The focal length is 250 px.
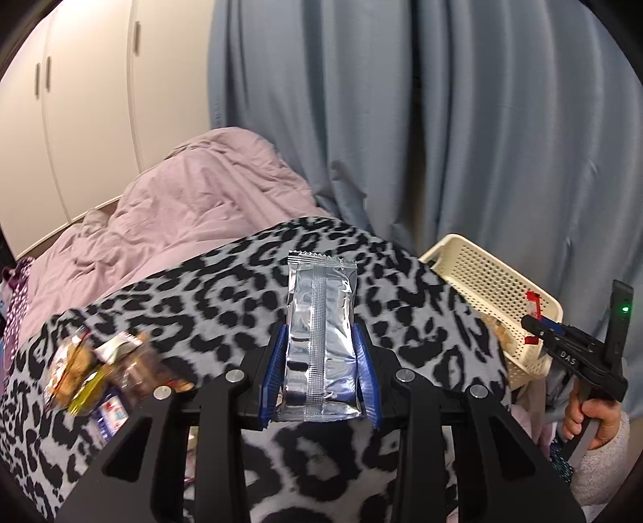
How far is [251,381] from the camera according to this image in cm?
7.6

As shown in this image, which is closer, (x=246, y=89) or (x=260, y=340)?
(x=260, y=340)

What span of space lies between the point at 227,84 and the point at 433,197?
104.3 centimetres

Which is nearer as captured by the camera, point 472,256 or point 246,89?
point 472,256

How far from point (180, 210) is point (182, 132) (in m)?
0.579

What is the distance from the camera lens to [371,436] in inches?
6.50

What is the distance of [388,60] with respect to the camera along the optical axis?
13.01 inches

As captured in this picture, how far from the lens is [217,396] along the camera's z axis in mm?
65

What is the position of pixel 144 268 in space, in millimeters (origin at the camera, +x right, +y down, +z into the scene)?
(-374, 7, 430)

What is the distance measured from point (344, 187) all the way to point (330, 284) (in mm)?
589

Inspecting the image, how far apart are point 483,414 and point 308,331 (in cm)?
8.2

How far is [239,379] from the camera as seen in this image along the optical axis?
0.073m

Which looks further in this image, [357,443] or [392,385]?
[357,443]

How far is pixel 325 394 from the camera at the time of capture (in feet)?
0.306

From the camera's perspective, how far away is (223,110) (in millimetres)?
936

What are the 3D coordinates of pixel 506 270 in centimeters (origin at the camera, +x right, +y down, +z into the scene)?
(35.5, 0.9, 37.6)

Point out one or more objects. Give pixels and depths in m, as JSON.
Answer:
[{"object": "basket", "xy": [494, 290], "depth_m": 0.412}, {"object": "silver foil snack packet", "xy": [320, 329], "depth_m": 0.113}, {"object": "pink duvet", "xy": [193, 200], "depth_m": 0.643}, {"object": "leopard-print blanket", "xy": [225, 290], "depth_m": 0.276}]

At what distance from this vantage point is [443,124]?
1.189 ft
